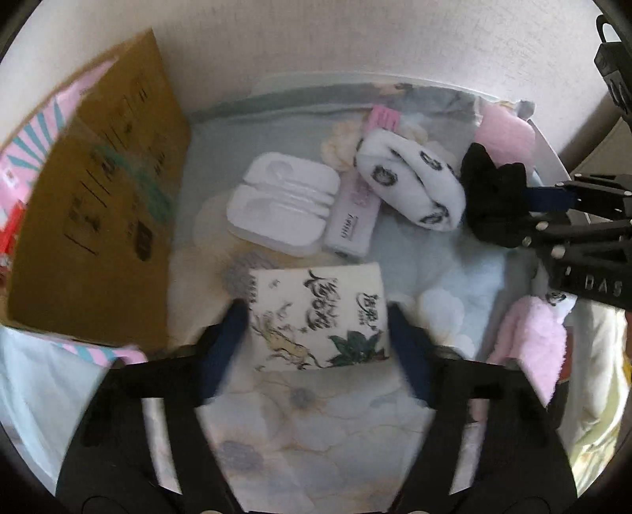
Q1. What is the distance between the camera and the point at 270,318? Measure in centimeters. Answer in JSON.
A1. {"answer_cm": 10.7}

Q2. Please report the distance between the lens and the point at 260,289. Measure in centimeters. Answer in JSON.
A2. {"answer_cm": 11.1}

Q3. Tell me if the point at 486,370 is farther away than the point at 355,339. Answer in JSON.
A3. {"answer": false}

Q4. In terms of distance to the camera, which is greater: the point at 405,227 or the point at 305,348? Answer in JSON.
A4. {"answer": "point at 405,227"}

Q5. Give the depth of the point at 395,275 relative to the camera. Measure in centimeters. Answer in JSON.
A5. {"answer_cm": 13.0}

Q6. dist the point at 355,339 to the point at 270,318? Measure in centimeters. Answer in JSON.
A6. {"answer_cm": 3.9}

